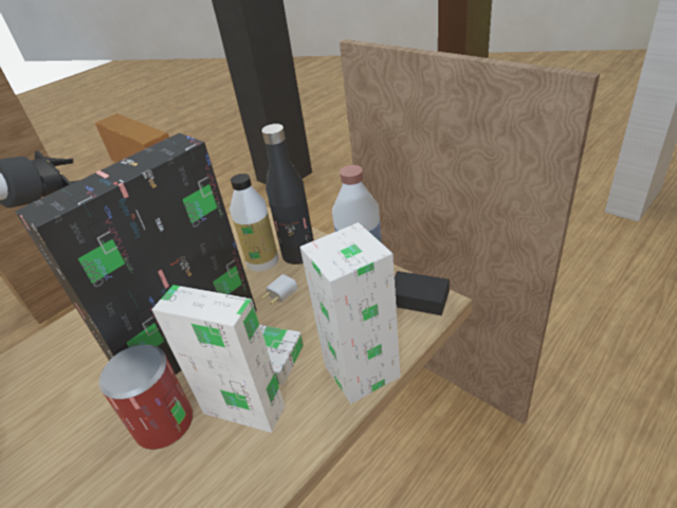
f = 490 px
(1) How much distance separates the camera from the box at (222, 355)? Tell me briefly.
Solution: Somewhere near 0.51 metres.
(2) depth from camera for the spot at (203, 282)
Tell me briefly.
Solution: The spot at (203, 282) sits about 0.65 metres away.
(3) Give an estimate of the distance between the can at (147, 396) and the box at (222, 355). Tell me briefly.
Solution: I'd say 0.10 metres.
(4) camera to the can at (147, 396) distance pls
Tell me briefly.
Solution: The camera is 0.53 metres from the can at (147, 396).
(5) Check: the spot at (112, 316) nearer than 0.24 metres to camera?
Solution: No.
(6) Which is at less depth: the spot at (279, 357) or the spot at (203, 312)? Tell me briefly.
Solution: The spot at (203, 312) is closest.
